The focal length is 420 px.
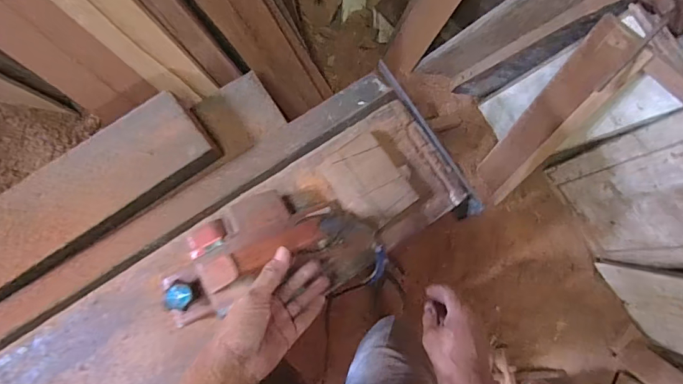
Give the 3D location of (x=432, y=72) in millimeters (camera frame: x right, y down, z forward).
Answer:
(282, -371, 1280)

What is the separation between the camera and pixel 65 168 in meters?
0.834

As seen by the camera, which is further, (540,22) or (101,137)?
(540,22)

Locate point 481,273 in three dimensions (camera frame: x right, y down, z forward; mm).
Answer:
(479, 279, 1417)

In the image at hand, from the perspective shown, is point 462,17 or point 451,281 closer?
point 462,17

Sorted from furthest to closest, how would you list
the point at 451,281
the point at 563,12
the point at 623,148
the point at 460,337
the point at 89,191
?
the point at 451,281 → the point at 623,148 → the point at 563,12 → the point at 89,191 → the point at 460,337

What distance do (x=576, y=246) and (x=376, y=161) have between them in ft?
3.659

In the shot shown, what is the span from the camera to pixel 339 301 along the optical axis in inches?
53.06

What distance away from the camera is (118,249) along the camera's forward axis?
0.857 meters

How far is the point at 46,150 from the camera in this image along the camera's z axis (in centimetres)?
98.0

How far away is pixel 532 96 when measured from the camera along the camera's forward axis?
116.6cm

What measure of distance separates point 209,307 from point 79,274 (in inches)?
16.07

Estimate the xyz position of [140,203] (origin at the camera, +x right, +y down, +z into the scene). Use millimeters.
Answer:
(-388, 22, 849)

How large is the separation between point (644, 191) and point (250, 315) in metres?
1.096

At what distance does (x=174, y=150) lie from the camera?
0.841 meters

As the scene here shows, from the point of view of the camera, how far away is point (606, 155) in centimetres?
111.9

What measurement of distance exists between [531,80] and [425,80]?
315mm

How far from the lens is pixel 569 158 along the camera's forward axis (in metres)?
1.239

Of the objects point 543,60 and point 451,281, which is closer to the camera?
point 543,60

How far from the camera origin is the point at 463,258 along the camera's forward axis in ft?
4.613

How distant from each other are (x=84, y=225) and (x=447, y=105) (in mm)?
1030

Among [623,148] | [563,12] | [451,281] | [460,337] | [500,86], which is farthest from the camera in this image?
[451,281]

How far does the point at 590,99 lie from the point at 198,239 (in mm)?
903
